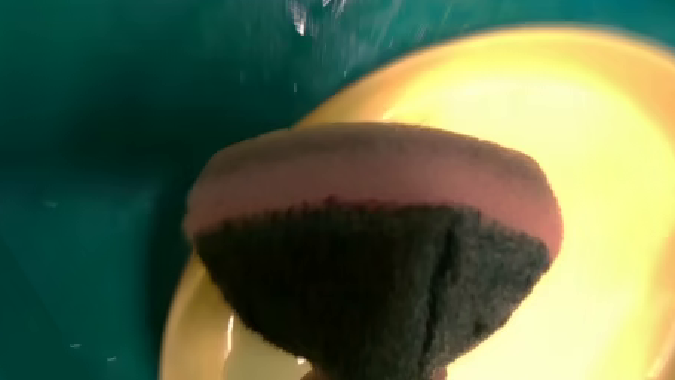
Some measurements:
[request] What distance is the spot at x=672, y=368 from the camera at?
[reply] It's about 0.162 m away.
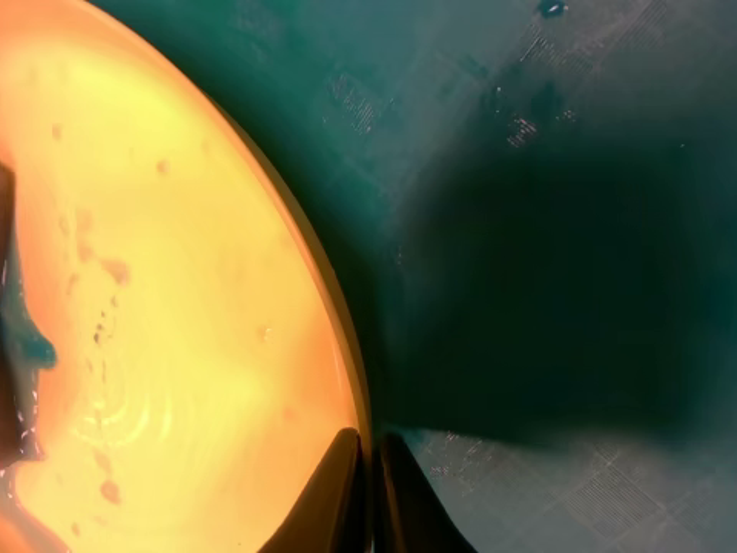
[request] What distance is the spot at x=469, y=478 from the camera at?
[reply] It's about 0.106 m away.
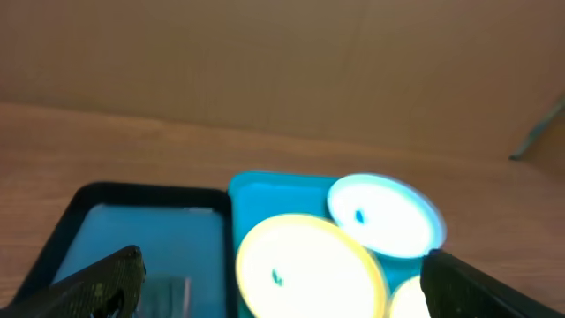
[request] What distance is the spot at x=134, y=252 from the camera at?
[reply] It's about 0.090 m away.
